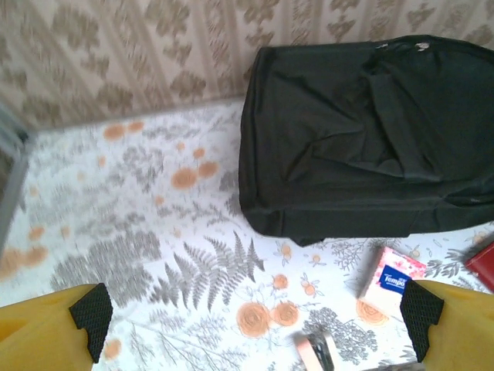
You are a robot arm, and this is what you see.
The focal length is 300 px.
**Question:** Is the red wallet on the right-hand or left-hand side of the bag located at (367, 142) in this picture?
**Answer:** right

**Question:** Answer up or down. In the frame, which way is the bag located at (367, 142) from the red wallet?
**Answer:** up

